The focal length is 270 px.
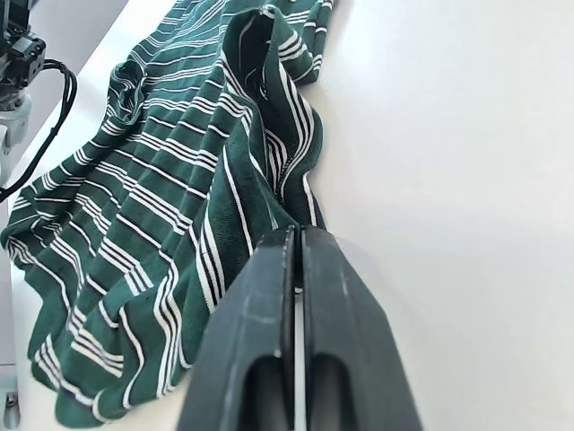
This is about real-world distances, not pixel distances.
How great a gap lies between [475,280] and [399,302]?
0.94 inches

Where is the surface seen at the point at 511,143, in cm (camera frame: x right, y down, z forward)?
(7.6, -2.9, 9.4)

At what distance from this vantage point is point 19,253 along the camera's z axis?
0.946 feet

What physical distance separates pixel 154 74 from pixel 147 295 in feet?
0.853

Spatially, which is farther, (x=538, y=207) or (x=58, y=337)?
(x=58, y=337)

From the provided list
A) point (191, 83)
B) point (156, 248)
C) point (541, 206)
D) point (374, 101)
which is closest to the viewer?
point (541, 206)

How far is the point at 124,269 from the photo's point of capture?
185 millimetres

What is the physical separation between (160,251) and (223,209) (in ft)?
0.266

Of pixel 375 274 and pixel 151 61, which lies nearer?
pixel 375 274

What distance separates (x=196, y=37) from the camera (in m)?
0.283

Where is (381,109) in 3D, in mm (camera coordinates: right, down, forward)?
(42, -53, 125)

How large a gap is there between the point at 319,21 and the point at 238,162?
0.110 m

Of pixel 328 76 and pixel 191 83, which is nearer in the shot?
pixel 328 76

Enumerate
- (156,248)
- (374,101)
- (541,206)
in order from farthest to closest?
(156,248), (374,101), (541,206)

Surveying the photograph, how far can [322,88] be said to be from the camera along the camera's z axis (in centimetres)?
14.8

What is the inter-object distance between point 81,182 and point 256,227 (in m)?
0.277

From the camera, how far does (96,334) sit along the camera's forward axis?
158 millimetres

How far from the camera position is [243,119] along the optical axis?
0.449 feet

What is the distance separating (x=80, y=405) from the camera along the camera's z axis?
149 mm

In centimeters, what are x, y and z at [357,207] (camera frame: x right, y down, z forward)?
(2.8, -0.8, 11.3)

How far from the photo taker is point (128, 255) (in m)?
0.188

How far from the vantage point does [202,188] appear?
0.170 meters

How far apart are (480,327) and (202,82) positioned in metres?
0.258
